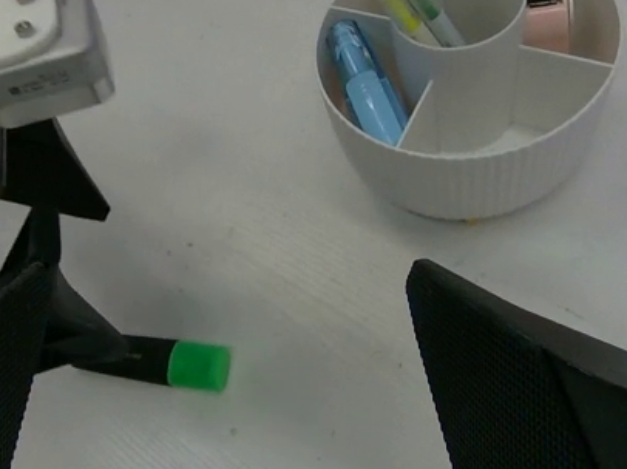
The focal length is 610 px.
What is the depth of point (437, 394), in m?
0.127
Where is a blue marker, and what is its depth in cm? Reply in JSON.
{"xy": [374, 102], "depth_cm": 32.0}
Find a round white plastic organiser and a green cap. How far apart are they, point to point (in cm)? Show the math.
Round white plastic organiser: pixel (505, 113), depth ≈ 32.2 cm
Green cap: pixel (199, 364), depth ≈ 35.2 cm
Gap across the image ≈ 21.8 cm
Depth gap = 35.2 - 32.2 = 3.0 cm
Total distance = √(gap across the image² + depth gap²) = √(21.8² + 3.0²) = 22.0 cm
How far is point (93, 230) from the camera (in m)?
0.443
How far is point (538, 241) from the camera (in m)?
0.340
